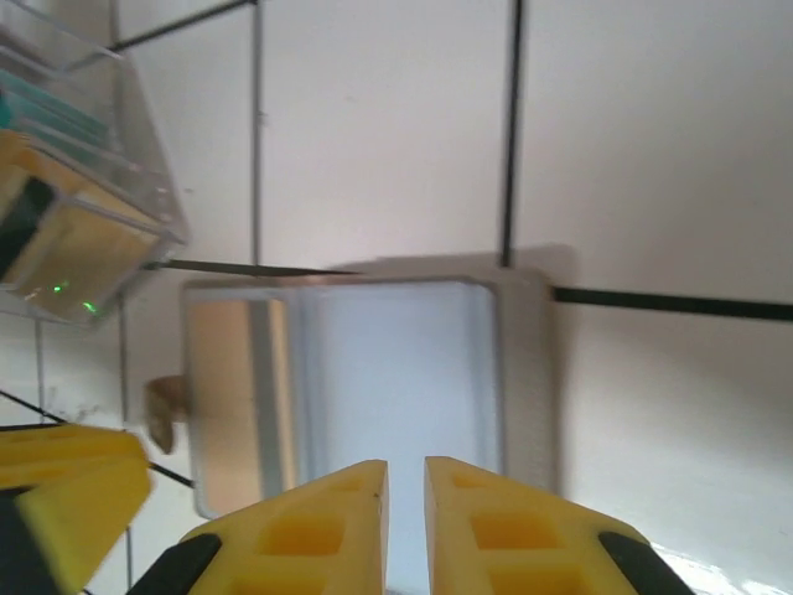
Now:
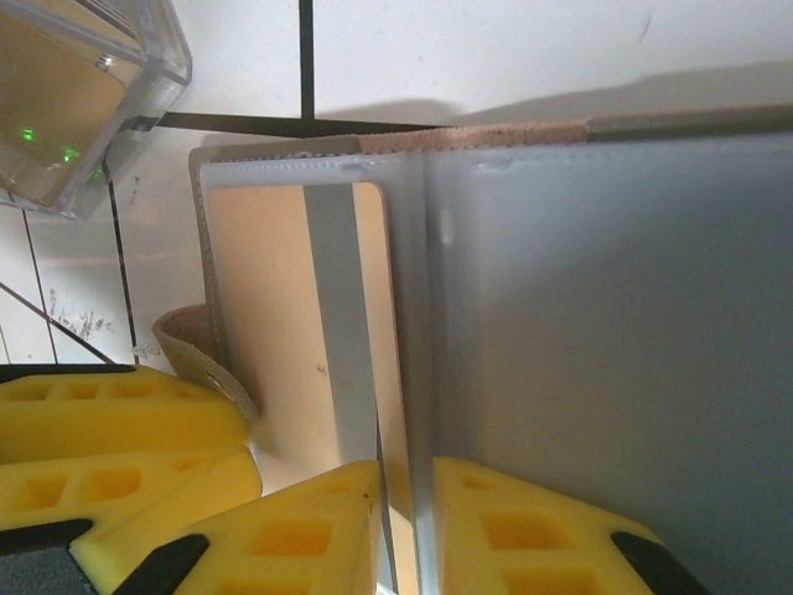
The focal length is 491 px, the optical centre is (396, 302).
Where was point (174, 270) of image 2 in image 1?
[164, 359]
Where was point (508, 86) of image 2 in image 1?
[345, 252]
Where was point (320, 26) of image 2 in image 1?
[261, 220]
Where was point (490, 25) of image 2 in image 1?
[336, 226]
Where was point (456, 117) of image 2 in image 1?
[325, 265]
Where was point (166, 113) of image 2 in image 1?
[170, 260]
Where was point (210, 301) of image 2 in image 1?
[189, 376]
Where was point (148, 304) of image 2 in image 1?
[140, 386]
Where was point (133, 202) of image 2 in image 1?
[138, 315]
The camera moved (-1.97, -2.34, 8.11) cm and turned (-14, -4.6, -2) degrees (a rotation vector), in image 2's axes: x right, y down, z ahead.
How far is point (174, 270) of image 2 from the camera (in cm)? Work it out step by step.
Match in image 1: (164, 359)
Lens distortion: small
With the camera's turn undone = (164, 359) rotated by (14, 4.6, 2) degrees = (210, 231)
Disparity in y = 231 - 270 = -39 px
Pixels from centre = 231 - 302 = -71 px
Depth = (focal length · move down - pixels from centre · move ahead) / disparity = (491 · (-2.34) - (-71) · 8.11) / (-39) = (-1148.94 - (-575.81)) / (-39) = -573.13 / (-39) = 14.7 cm
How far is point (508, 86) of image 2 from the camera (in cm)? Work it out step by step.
Match in image 1: (345, 252)
Lens distortion: small
With the camera's turn undone = (345, 252) rotated by (14, 4.6, 2) degrees = (387, 124)
Disparity in x = 387 - 508 = -121 px
Pixels from centre = 387 - 396 = -9 px
Depth = (focal length · move right - pixels from centre · move ahead) / disparity = (491 · (-1.97) - (-9) · 8.11) / (-121) = (-967.27 - (-72.99)) / (-121) = -894.28 / (-121) = 7.4 cm
